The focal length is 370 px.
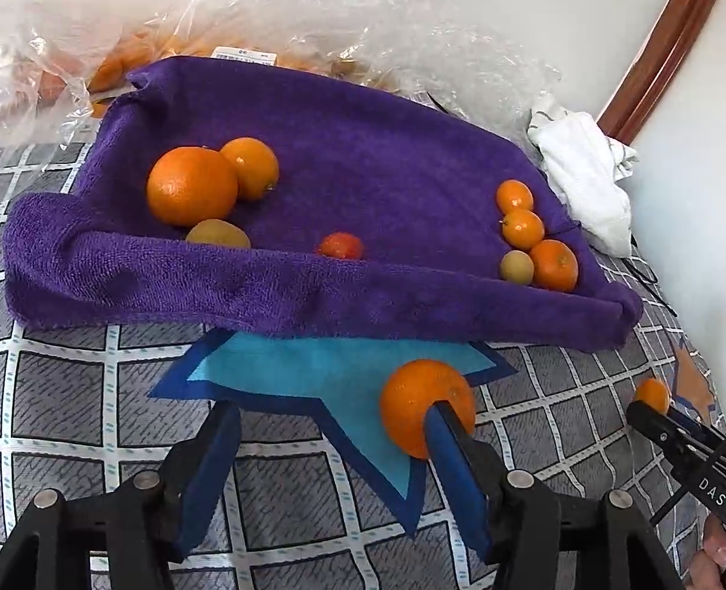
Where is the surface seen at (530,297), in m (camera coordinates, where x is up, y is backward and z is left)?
(0.000, -0.179, -0.089)

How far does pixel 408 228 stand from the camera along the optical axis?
221 millimetres

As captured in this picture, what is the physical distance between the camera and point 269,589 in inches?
3.44

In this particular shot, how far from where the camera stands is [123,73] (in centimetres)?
23.0

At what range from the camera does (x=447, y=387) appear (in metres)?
0.131

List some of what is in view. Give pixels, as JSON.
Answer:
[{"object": "loose orange", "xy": [420, 407]}]

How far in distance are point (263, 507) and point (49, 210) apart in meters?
0.130

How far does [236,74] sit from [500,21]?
372mm

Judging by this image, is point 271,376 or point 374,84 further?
point 374,84

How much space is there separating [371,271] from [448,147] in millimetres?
230

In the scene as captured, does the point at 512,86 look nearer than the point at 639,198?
Yes

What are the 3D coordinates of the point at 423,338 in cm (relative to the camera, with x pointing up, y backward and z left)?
(-2.1, -17.5, -2.9)

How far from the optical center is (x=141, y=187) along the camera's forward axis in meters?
0.151

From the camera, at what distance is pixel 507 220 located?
0.256 metres

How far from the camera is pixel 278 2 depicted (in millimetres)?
264

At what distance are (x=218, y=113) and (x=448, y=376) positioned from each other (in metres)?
0.229

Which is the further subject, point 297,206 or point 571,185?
point 571,185

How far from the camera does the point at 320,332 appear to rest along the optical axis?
0.154 metres
